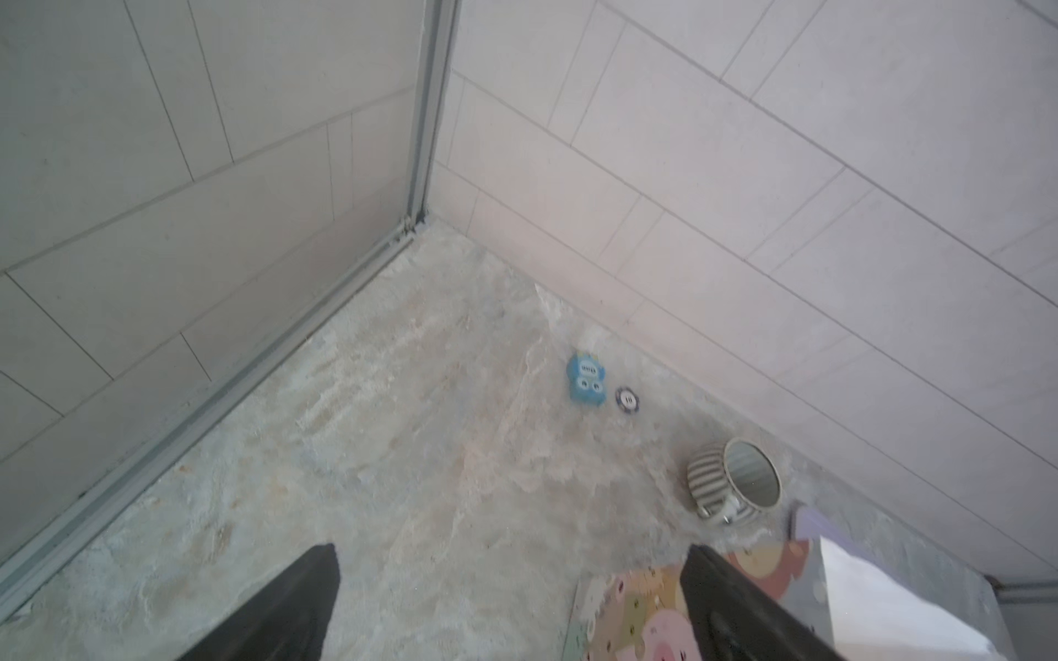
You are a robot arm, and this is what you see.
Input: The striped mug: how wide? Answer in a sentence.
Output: In reality, the striped mug is 11.4 centimetres wide.
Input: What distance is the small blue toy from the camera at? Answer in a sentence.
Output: Judging by eye, the small blue toy is 51.5 centimetres from the camera.
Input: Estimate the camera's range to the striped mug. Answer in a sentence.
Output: The camera depth at the striped mug is 46.6 centimetres.
